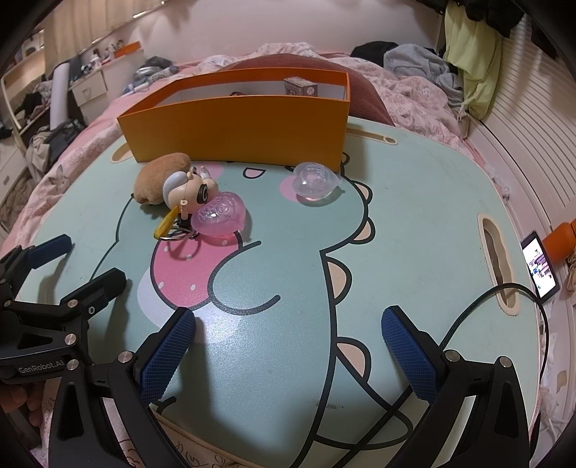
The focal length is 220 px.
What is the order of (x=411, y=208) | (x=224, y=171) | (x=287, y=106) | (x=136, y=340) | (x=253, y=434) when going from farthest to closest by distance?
(x=224, y=171)
(x=411, y=208)
(x=287, y=106)
(x=136, y=340)
(x=253, y=434)

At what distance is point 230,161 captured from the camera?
0.633 feet

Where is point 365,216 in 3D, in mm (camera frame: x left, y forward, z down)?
(-56, 153, -21)

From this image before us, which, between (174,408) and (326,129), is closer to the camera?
(174,408)

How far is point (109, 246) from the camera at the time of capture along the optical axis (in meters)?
0.140

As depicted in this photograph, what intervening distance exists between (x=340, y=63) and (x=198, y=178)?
3.083ft

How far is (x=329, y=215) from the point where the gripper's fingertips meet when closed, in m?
0.069

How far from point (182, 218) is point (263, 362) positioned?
0.347 ft

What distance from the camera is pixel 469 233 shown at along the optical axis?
0.144 m

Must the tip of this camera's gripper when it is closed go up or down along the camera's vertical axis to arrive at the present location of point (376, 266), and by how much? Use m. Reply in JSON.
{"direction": "up", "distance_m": 0.024}

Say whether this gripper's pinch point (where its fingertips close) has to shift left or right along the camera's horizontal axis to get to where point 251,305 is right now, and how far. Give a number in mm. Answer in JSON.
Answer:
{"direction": "left", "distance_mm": 20}

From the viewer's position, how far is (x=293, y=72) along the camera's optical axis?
0.203 m

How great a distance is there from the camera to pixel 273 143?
167 mm

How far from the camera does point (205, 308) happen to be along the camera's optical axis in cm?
11.5

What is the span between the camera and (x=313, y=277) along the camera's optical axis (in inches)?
4.98

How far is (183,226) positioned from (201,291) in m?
0.053

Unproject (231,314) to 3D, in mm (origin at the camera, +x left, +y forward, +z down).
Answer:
(30, 114, 37)

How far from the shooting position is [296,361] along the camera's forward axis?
0.326ft

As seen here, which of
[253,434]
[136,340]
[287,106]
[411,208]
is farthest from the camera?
[411,208]

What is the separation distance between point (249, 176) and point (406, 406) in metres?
0.197

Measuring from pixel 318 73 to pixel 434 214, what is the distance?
0.648 feet

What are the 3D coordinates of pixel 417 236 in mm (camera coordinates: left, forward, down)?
(-95, 143, -7)

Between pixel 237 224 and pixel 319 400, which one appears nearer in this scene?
pixel 319 400

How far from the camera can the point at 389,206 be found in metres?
0.159

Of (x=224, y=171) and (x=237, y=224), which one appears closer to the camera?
(x=237, y=224)

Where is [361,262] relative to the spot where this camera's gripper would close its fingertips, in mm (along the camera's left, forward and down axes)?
(-45, 2, -26)

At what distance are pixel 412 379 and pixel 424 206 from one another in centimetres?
14.2
